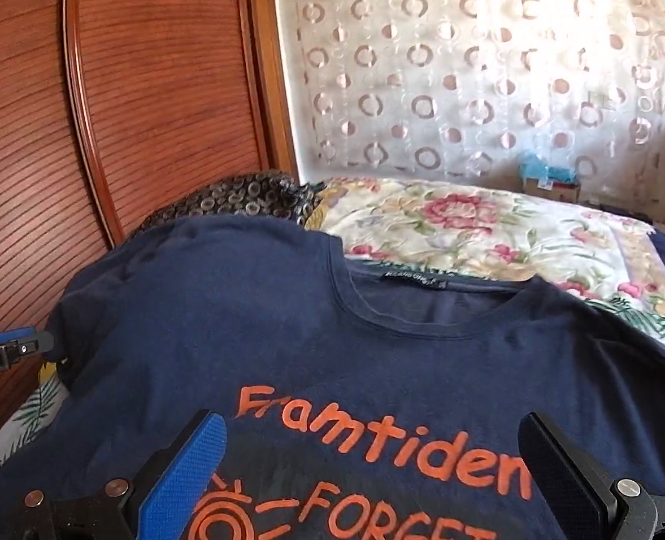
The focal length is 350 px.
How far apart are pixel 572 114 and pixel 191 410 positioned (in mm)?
2009

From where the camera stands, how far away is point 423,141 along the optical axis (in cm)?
186.1

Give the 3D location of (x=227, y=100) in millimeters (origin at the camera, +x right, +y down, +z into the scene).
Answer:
(-369, -587, 1061)

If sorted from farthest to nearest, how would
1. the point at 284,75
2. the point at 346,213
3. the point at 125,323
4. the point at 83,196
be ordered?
the point at 284,75 → the point at 346,213 → the point at 83,196 → the point at 125,323

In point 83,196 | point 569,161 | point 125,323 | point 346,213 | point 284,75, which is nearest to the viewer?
point 125,323

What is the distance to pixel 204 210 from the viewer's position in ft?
1.127

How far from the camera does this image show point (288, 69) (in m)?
1.954

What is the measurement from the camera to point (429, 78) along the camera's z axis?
1.658 meters

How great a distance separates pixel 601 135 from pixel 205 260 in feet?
6.478

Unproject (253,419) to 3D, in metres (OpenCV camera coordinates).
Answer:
(-0.050, 0.089, 0.194)

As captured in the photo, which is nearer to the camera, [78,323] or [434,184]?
[78,323]

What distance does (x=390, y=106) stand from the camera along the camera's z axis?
6.021 feet

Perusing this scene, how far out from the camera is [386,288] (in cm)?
29.7

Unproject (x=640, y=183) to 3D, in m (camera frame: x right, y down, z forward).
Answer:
(1.643, -0.555, 1.301)

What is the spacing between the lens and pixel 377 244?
3.100 feet

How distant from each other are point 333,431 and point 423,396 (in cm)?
5.7

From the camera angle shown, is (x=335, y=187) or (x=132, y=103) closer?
(x=132, y=103)

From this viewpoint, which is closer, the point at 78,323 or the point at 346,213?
the point at 78,323

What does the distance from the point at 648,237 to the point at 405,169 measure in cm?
140.0

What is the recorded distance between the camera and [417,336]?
23.5 cm

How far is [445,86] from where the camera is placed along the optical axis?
5.395 feet

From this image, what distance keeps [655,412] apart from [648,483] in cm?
5.0

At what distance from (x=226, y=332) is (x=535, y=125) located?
1.912m
